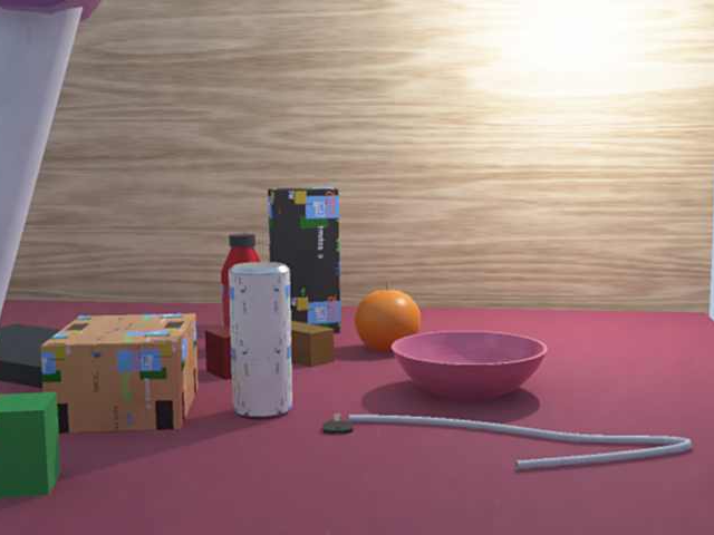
The distance between the lens and the key at column 337, row 426 is 77 centimetres.
Seen from the camera, the block at column 21, row 448 lies at a depth of 63 centimetres.
The segment joining point column 21, row 135 and the key at column 337, row 426 has a length of 46 centimetres.
The camera sees point column 472, row 134 at a depth of 132 centimetres.
The vector from the box at column 308, row 251 to the block at column 21, row 448 has a length of 56 centimetres.
Judging by eye, point column 148, row 371 is 77 centimetres from the camera.
The box at column 308, row 251 is at a depth of 114 centimetres.
The camera sees point column 21, row 135 at a depth of 36 centimetres.
